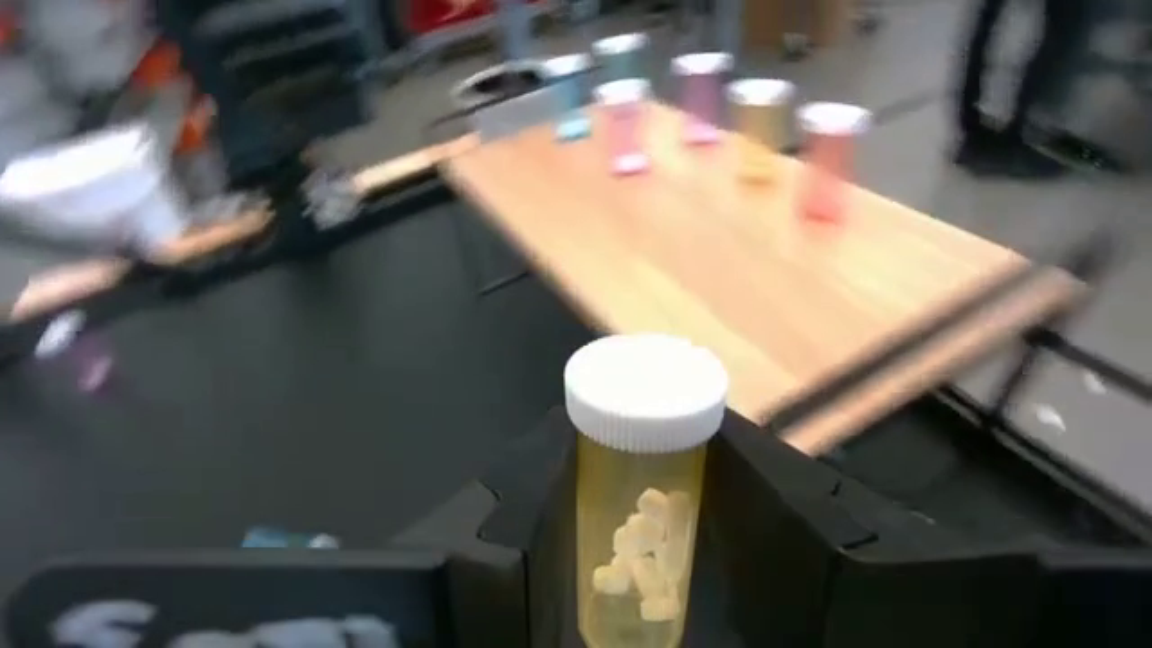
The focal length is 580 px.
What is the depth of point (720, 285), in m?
0.311
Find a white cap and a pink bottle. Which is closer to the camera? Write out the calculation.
White cap: pixel (645, 380), depth ≈ 9.6 cm
Pink bottle: pixel (834, 123), depth ≈ 30.6 cm
Comparison: 9.6 < 30.6
Closer: white cap
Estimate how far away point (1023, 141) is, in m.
2.179
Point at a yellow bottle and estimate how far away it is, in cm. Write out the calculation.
Position in the image: (758, 96)
Opposite edges: (761, 80), (761, 180)
Apparent size = 180 - 80 = 100 px
Physical size ≈ 6.3 cm
Depth = focal length × physical size / apparent size = 580 × 6.3 / 100 = 36.5 cm
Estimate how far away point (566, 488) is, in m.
0.083
